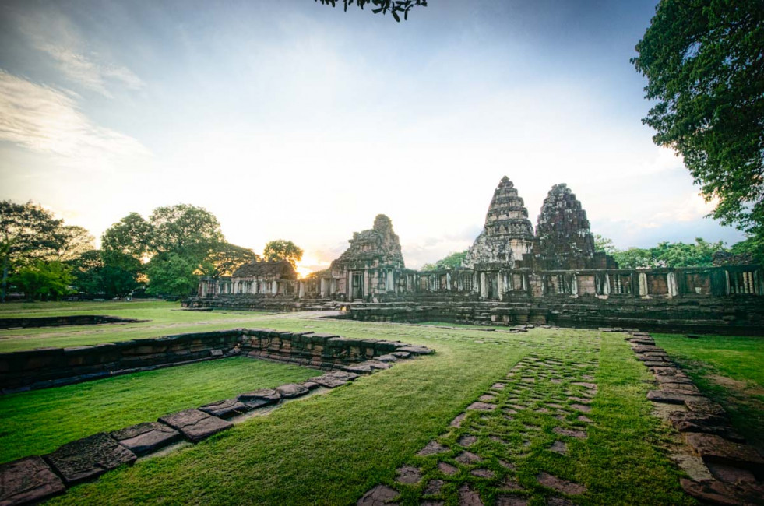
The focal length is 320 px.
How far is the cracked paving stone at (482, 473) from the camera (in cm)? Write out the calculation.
Edges: (470, 471), (494, 475)
Physical span: about 16.8 cm
Span in the image = sqrt((494 - 470)^2 + (475 - 471)^2) = 24 px
Depth = focal length * physical span / span in the image = 320 * 16.8 / 24 = 224.0 cm
